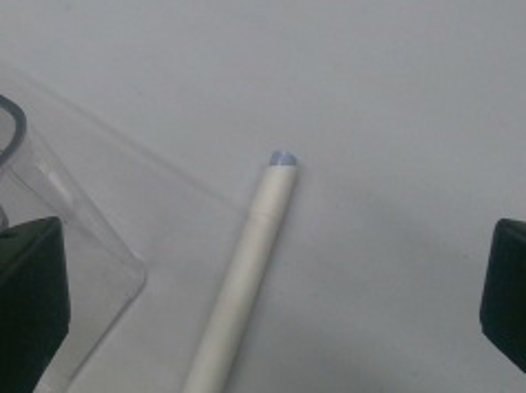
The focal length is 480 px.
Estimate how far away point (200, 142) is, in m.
0.205
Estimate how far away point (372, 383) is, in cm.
16.3
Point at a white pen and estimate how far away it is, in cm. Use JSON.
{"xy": [233, 316], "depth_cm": 17.2}
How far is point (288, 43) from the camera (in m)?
0.223
